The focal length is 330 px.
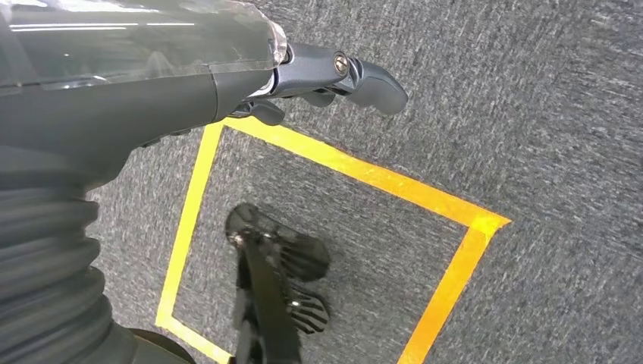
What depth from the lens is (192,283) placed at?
0.544 meters

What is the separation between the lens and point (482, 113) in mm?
377

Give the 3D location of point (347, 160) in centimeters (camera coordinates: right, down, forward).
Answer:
(3.2, -3.3, 43.2)

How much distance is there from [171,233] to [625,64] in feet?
2.070

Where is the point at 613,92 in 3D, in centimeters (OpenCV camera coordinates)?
(30.3, -9.7, 33.8)

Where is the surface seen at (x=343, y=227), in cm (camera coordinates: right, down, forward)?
(2.7, 5.9, 45.0)

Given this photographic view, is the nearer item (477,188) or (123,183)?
(477,188)

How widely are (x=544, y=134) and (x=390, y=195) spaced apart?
185 mm

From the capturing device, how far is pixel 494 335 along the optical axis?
41.4 cm

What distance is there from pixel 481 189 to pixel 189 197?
1.381 ft

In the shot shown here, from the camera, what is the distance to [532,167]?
0.371 meters

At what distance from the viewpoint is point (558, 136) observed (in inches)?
14.12

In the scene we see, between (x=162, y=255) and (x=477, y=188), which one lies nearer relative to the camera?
(x=477, y=188)

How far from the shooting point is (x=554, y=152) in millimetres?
362

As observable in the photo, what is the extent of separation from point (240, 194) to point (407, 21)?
1.056ft

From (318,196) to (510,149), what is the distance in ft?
0.798

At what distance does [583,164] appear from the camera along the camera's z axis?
1.168 ft

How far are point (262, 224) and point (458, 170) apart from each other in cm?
27.4

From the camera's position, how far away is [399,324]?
449 millimetres

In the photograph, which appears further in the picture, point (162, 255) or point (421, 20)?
point (162, 255)

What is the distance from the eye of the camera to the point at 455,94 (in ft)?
1.254
